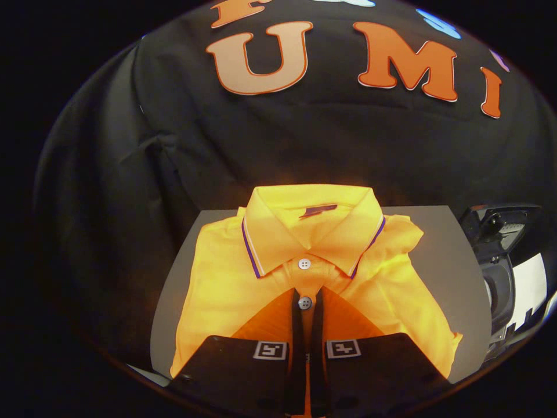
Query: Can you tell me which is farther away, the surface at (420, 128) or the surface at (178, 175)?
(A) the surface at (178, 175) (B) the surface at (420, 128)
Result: (A) the surface at (178, 175)
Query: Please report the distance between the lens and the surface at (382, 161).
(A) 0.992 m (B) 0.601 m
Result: (B) 0.601 m
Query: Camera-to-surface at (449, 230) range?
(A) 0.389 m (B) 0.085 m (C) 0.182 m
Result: (C) 0.182 m
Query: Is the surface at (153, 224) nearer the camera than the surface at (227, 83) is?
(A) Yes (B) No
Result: (B) No
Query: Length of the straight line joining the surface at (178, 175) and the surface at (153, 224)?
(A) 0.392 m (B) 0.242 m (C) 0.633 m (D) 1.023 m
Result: (B) 0.242 m
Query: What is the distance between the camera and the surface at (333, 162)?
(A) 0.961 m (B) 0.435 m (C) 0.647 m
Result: (C) 0.647 m
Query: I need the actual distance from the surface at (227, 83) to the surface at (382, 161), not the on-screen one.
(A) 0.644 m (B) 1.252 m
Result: (A) 0.644 m
